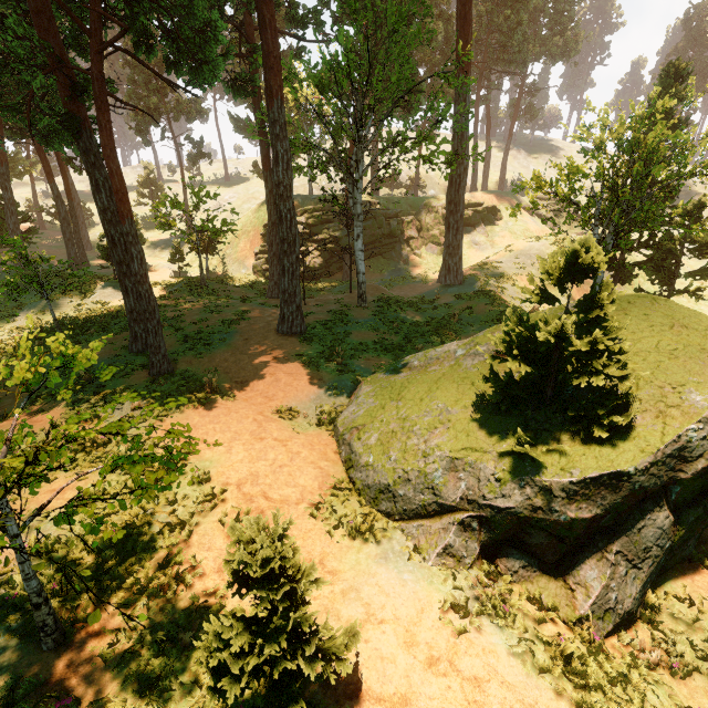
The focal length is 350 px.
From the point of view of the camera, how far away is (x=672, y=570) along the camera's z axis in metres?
7.49

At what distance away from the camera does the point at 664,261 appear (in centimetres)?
2477

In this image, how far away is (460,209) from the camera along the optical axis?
27281 mm

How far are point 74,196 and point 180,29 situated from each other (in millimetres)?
40490

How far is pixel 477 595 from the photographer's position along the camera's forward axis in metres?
6.93

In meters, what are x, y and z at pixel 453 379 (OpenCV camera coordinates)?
(2.91, 0.76, 10.40)

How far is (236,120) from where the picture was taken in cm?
4397

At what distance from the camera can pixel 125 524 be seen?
26.3 feet

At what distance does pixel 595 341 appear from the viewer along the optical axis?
23.2 ft

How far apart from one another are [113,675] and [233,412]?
288 inches

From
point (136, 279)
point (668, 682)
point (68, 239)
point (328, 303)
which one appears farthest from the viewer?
point (68, 239)

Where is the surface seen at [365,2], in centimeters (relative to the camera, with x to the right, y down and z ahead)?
(58, -1752, 1766)

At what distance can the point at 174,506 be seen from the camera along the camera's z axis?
8.60m

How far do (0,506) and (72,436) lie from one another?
195 centimetres

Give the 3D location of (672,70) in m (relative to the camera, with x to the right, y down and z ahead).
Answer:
(19.13, -17.07, 21.30)

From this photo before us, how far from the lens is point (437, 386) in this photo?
10.4 metres

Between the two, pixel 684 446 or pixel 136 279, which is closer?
pixel 684 446

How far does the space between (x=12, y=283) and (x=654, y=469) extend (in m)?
27.8

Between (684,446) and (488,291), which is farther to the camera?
(488,291)

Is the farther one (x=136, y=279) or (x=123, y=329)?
(x=123, y=329)

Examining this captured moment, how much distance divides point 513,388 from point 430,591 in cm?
459

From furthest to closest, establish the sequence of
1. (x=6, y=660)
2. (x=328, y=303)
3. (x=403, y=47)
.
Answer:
(x=328, y=303), (x=403, y=47), (x=6, y=660)

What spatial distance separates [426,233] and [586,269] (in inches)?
1402
